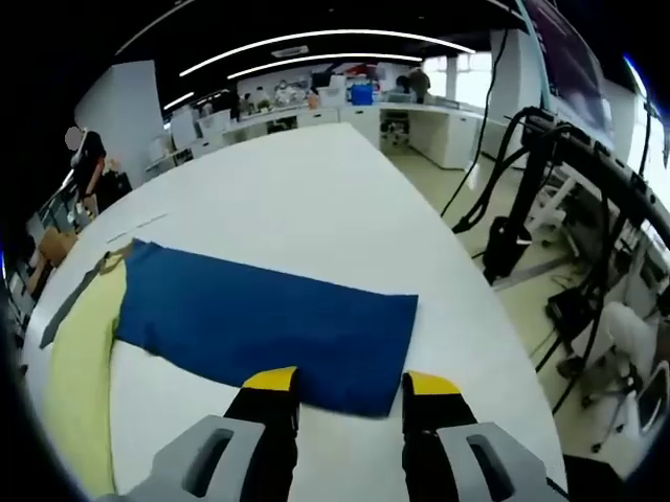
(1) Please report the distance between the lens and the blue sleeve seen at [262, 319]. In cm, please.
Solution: 14.9 centimeters.
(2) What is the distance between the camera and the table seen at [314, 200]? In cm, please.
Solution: 28.5 centimeters.
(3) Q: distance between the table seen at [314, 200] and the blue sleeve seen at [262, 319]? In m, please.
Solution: 0.187 meters.
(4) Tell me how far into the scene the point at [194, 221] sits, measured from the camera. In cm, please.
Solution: 28.8 centimeters.
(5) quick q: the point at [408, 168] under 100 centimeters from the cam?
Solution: No.
